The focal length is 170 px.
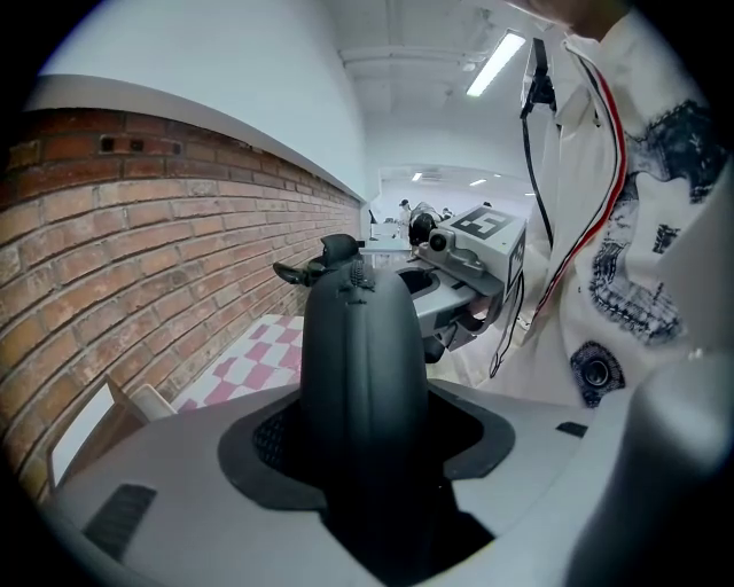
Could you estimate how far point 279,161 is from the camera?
0.667 metres

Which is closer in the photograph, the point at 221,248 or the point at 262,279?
the point at 221,248

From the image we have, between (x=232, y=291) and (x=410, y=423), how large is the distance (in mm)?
653

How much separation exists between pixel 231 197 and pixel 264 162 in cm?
26.8

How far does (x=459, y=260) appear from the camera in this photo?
0.147m

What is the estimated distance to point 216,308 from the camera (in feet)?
1.461

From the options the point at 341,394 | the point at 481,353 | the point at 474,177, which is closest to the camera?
the point at 341,394

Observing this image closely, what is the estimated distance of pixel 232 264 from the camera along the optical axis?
0.505 meters

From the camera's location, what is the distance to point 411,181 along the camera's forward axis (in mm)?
2789

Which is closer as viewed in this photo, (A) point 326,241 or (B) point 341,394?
(B) point 341,394

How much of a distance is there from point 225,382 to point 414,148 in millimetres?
3252

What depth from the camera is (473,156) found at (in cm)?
203.9

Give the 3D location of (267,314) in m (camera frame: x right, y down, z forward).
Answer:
(-0.408, 0.074, 0.668)

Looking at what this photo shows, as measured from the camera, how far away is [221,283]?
466 mm

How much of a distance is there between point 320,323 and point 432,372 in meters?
1.457

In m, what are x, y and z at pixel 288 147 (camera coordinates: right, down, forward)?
(-0.303, -0.590, 0.525)

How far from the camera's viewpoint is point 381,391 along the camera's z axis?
7.2cm

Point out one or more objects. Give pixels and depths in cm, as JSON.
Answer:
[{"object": "zipper", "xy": [351, 275], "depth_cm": 9.6}]
